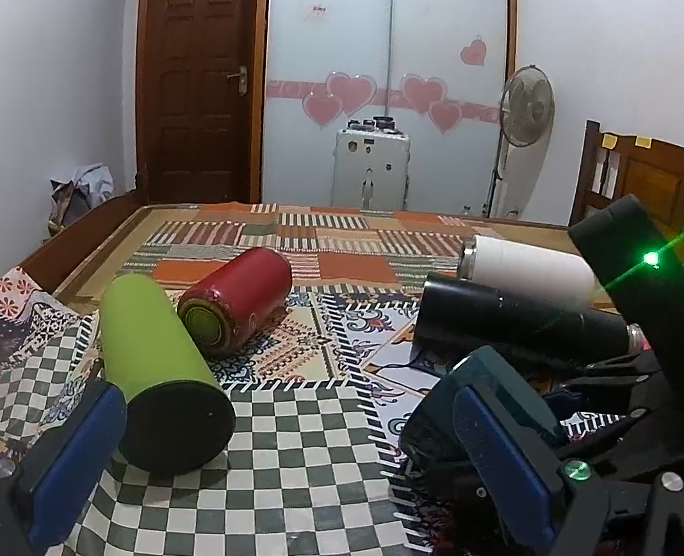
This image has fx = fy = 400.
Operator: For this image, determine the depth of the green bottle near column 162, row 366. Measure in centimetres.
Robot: The camera is 17.9 cm from the green bottle near column 162, row 366.
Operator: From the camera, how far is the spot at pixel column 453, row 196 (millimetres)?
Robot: Its depth is about 2383 mm.
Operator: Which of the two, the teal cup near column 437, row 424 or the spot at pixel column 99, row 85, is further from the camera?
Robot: The spot at pixel column 99, row 85 is more distant.
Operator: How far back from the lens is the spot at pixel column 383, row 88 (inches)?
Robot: Approximately 81.3 in.
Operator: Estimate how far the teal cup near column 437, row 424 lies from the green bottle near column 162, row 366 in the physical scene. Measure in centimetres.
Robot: Best guess: 13.9 cm.
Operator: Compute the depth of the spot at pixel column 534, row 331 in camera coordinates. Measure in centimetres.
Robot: About 28.2 cm from the camera.
